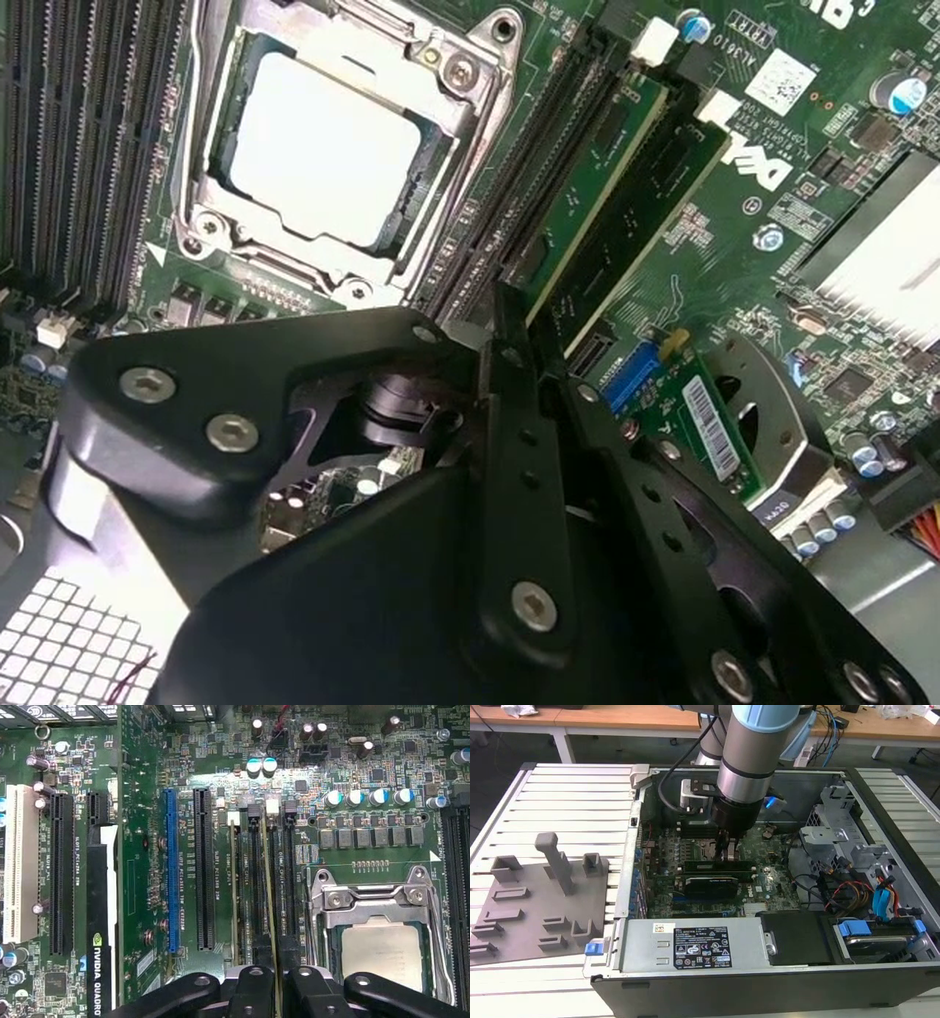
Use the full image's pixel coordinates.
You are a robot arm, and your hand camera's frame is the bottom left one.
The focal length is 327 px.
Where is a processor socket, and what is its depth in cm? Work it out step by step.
Position in the image: (378, 948)
Edges: (342, 944), (421, 956)
Apparent size = sqrt((421 - 342)**2 + (956 - 944)**2) = 80 px
Real size ~ 4.4 cm
Depth = focal length * real size / apparent size = 327 * 4.4 / 80 = 18.0 cm
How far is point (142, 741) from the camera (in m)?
0.14
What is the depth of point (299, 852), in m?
0.19
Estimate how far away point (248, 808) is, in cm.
17.3
